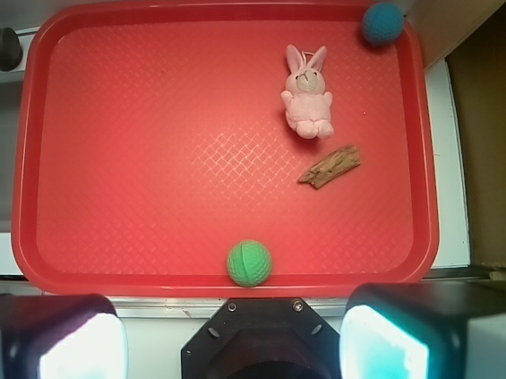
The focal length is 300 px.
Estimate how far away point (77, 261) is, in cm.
29.2
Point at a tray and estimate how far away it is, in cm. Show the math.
Location: (130, 165)
Endpoints: (17, 147), (431, 147)
Size in pixels = 431 - 17 = 414 px
Real size ≈ 41.5 cm
Distance from the camera = focal length * real size / size in pixels = 300 * 41.5 / 414 = 30.1 cm
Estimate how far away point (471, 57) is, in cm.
26.6
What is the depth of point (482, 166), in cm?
26.5
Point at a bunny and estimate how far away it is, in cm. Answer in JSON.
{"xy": [308, 92], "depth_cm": 26.4}
